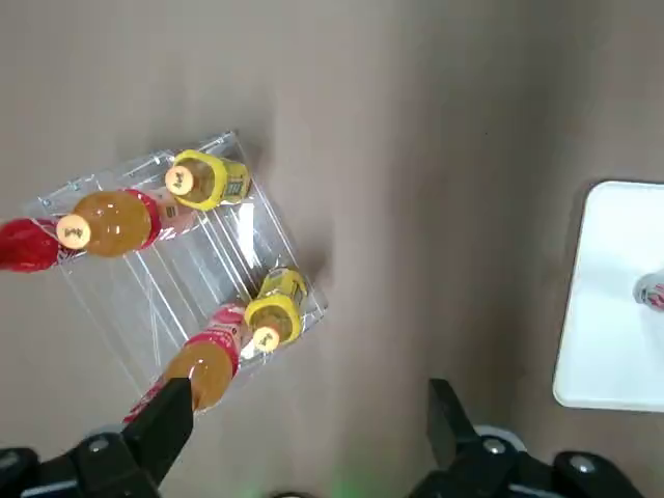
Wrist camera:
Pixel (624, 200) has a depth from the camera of 0.621 metres.
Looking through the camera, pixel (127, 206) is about 0.381 metres away.
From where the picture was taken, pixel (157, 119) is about 0.601 metres away.
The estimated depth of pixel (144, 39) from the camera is 0.582 metres.
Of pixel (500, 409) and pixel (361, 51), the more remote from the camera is pixel (500, 409).
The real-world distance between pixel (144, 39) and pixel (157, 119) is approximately 0.113 metres.
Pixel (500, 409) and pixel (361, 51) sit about 0.624 metres from each other.
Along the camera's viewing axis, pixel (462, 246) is 0.638 metres out.
